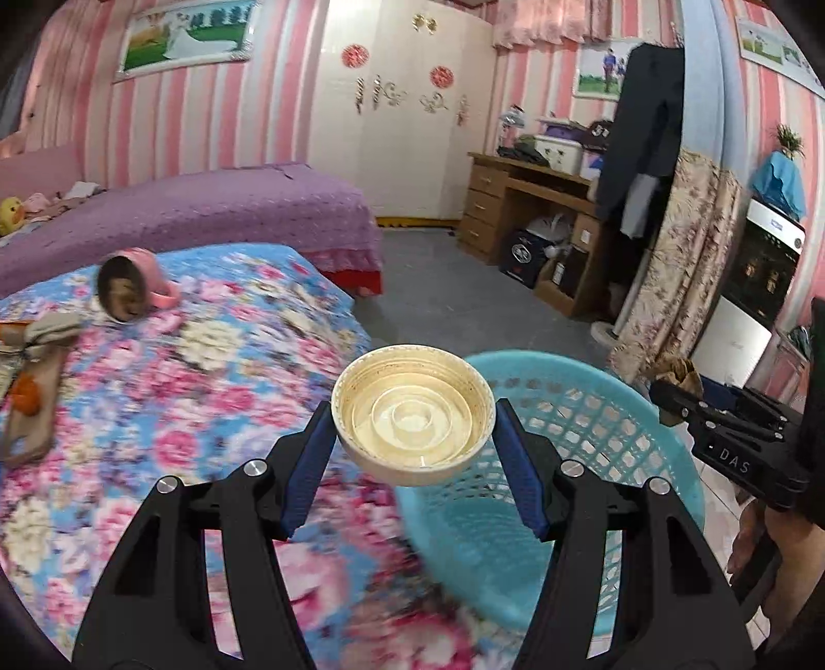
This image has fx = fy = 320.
- the cream plastic lid breadth: 5.6 centimeters
- measured depth of the blue basket: 27.4 centimeters
- the cream plastic lid z-depth: 11.4 centimeters
